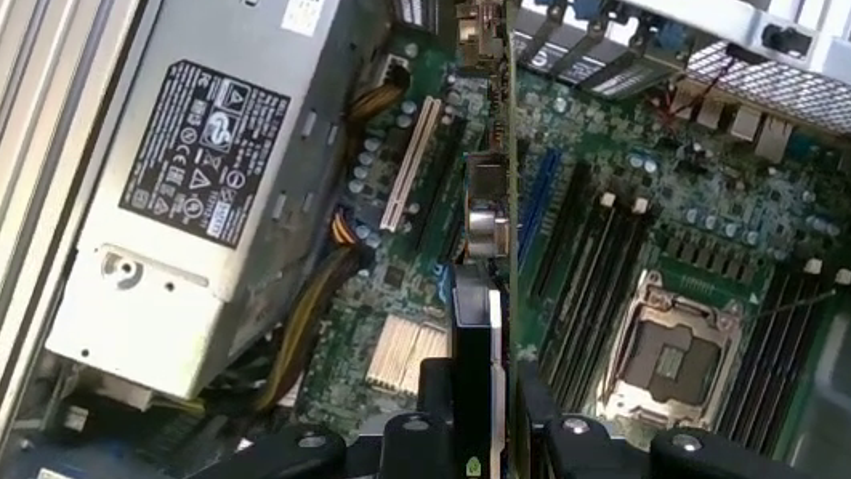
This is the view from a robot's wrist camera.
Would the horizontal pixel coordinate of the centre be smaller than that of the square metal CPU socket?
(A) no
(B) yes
(B) yes
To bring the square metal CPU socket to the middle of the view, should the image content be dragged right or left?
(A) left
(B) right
(A) left
